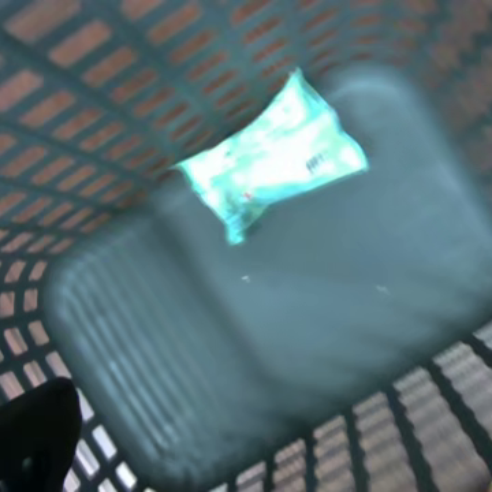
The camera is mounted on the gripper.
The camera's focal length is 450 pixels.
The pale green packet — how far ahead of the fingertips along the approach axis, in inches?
9.6 inches.
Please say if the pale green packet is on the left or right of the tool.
Left.
